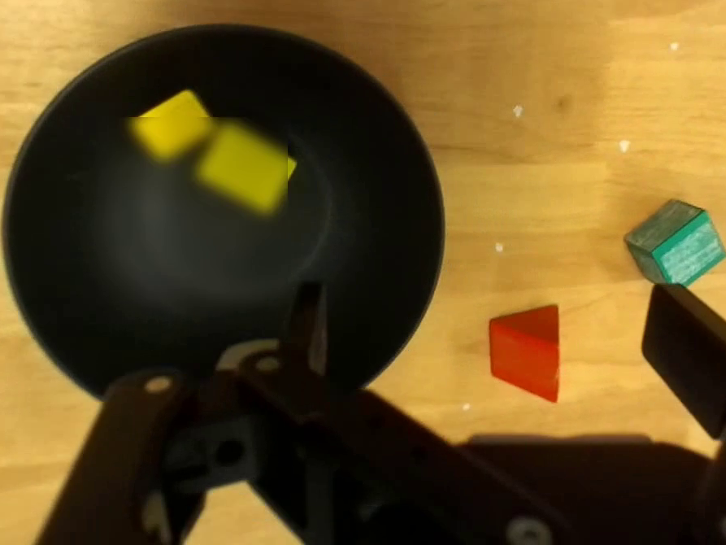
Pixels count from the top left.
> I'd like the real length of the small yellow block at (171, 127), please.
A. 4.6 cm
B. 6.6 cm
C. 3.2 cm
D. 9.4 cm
C
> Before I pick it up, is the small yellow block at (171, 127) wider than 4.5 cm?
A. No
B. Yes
A
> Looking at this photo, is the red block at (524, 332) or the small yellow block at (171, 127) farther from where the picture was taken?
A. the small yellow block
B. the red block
B
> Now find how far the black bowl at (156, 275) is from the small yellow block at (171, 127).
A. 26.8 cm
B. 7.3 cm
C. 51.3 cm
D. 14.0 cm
B
